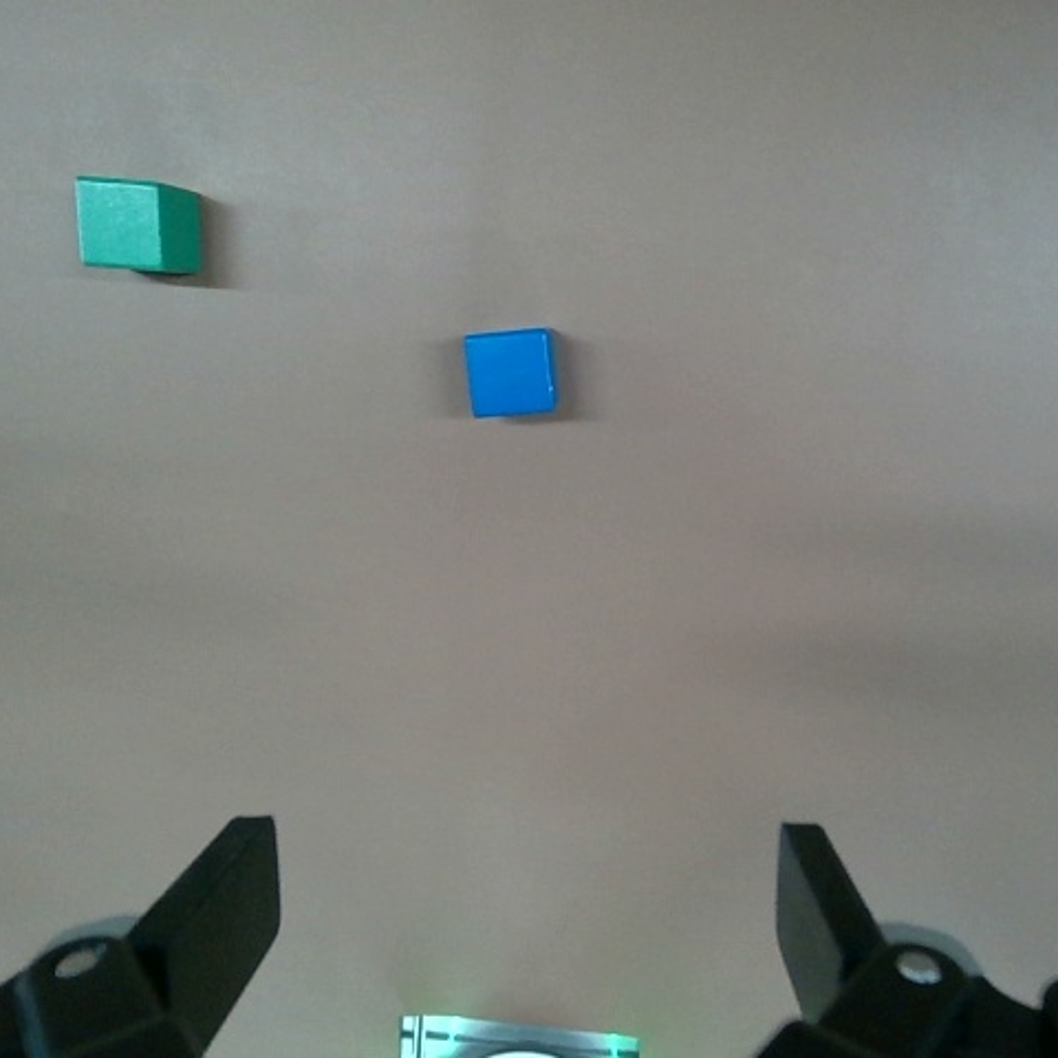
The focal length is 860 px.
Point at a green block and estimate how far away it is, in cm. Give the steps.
Position in the image: (137, 228)
Edge pixels: (138, 181), (138, 272)
Apparent size = 272 − 181 = 91 px
Physical size ≈ 5.0 cm
Depth = focal length × physical size / apparent size = 860 × 5.0 / 91 = 47.3 cm
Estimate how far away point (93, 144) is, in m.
0.524
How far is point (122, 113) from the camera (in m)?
0.519
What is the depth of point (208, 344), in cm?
55.5
